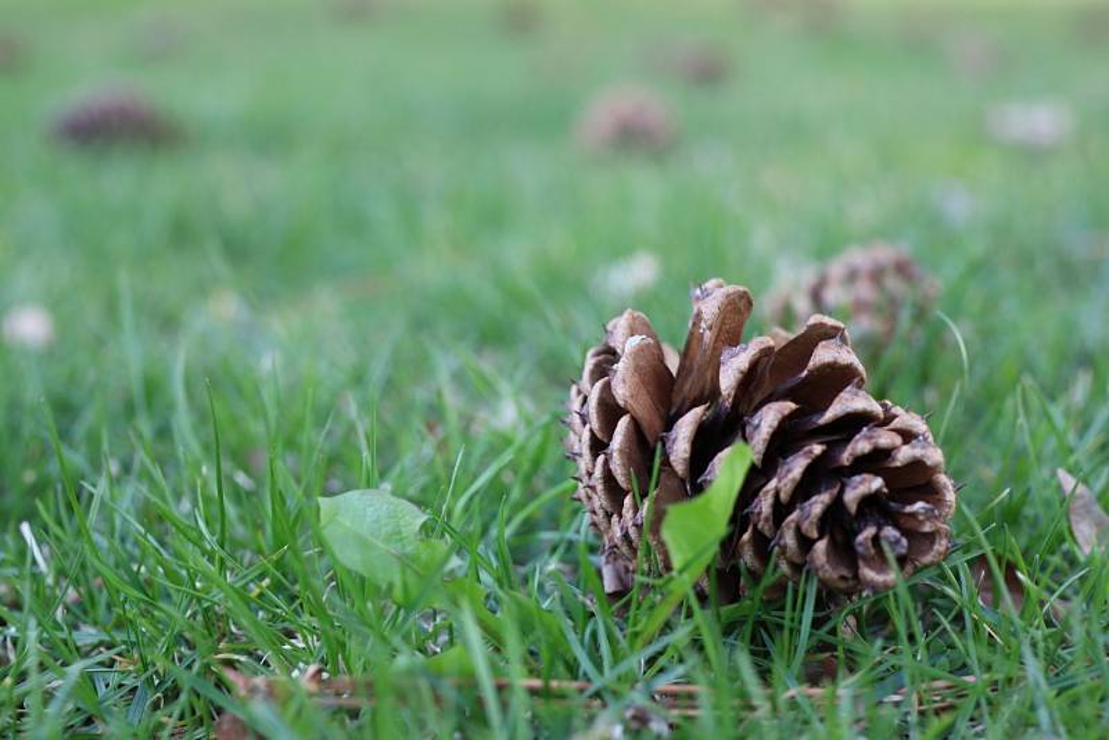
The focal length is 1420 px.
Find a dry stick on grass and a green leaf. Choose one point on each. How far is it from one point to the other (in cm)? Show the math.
Dry stick on grass: at (562, 689), depth ≈ 26.6 cm
Green leaf: at (696, 536), depth ≈ 27.0 cm
Difference in the image plane ≈ 3.8 cm
Depth difference = 27.0 − 26.6 = 0.4 cm
Straight-line distance = √(difference in the image plane² + depth difference²) = √(3.8² + 0.4²) = 3.8 cm
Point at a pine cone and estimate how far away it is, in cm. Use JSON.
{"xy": [790, 433], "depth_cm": 28.8}
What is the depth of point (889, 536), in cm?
27.0
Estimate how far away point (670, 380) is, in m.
0.304
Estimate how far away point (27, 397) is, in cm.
42.2
